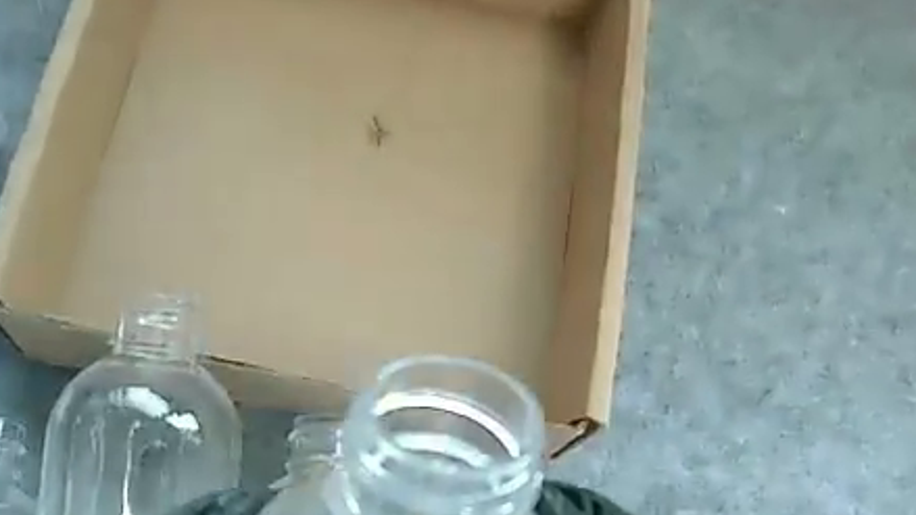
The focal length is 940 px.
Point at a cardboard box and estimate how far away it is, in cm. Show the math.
Location: (80, 134)
Endpoints: (43, 77), (631, 212)
Size in pixels = √((631 − 43)² + (212 − 77)²) = 603 px
Physical size ≈ 15.4 cm
Depth = focal length × physical size ÷ size in pixels = 940 × 15.4 ÷ 603 = 24.0 cm
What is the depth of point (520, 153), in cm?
29.7
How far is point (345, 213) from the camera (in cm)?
28.1
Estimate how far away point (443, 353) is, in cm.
27.1
